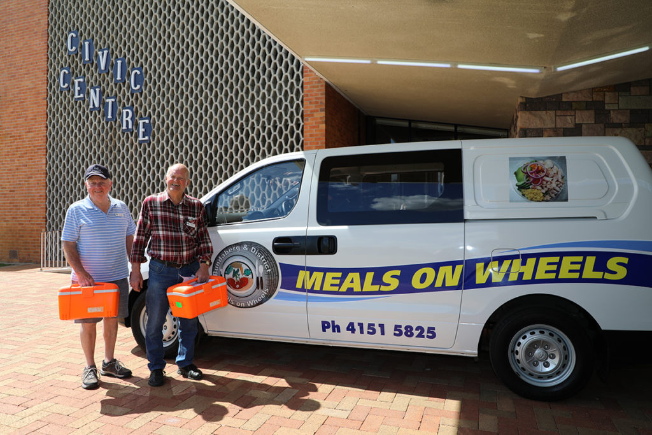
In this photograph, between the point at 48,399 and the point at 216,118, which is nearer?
the point at 48,399

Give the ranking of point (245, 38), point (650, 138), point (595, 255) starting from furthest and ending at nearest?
point (245, 38)
point (650, 138)
point (595, 255)

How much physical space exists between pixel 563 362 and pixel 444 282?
101cm

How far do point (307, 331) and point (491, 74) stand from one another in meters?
4.17

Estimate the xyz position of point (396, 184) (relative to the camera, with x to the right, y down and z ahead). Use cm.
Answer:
(57, -27, 387)

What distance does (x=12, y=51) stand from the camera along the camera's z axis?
11.6 meters

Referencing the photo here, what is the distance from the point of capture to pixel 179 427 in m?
3.24

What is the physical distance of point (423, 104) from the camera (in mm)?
8133

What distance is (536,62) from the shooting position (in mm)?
5598

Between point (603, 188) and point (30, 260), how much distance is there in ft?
39.9

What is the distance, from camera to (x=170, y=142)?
32.6ft

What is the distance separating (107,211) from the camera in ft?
13.2

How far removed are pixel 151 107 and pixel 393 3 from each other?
718 centimetres

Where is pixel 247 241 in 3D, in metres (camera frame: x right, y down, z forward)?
(-0.68, 0.20, 4.16)

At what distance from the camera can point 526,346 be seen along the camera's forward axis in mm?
3539

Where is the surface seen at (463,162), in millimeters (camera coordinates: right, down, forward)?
(1075, -427, 3738)

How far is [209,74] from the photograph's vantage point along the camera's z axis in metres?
9.57

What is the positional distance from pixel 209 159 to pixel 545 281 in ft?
24.7

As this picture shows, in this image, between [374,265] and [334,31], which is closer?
[374,265]

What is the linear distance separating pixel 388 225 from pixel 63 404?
2817 millimetres

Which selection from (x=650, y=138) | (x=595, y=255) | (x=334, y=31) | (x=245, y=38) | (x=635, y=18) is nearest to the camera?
(x=595, y=255)

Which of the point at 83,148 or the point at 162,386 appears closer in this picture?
the point at 162,386

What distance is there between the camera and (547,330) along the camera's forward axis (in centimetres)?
352
